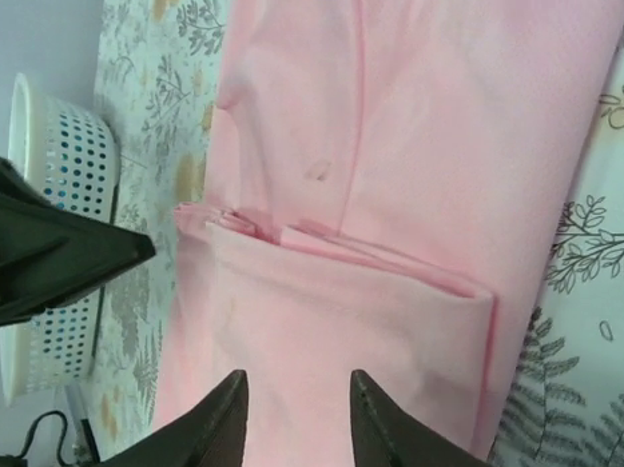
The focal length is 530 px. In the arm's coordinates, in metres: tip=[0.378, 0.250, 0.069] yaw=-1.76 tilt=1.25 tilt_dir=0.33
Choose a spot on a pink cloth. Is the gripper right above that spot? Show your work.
Pink cloth: pixel (401, 128)
Where the gripper would land: (419, 379)
Gap right in the picture ≈ -0.009 m
Gap up in the picture ≈ 0.091 m
Picture right, in the arm's axes = (cos(yaw), sin(yaw)) = (cos(-1.76), sin(-1.76)) = (-0.188, -0.982)
Picture up, in the arm's axes = (-sin(yaw), cos(yaw)) = (0.982, -0.188)
Move = gap right × picture right + gap up × picture up = -0.009 × (-0.188, -0.982) + 0.091 × (0.982, -0.188) = (0.091, -0.008) m
New position = tip + move = (0.378, 0.250) + (0.091, -0.008) = (0.469, 0.242) m
Length of the move = √(0.091² + (-0.008)²) = 0.091 m
Lined up (within 0.02 m)? 0.091 ≥ 0.02, so no
